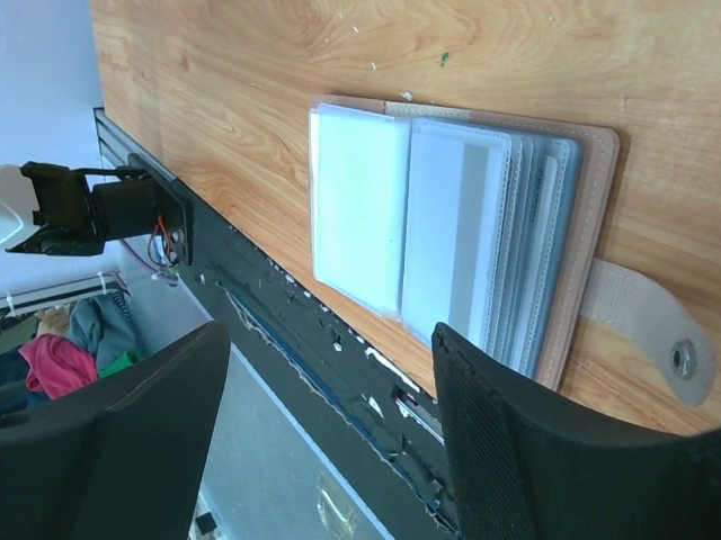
<question>Can you measure pixel [154, 66] to pixel [577, 212] in centimetres?</question>
<answer>45.5 centimeters</answer>
<question>Between pixel [12, 192] and pixel [711, 55], what's closest to the camera?</question>
<answer>pixel [711, 55]</answer>
<question>Range to pixel [648, 388] in centimetres?</question>
<answer>15.8 centimeters</answer>
<question>Estimate, in the real 3D scene, the distance from pixel [711, 55] to pixel [12, 192]. Give it in centimetres.</question>
<answer>49.0 centimeters</answer>
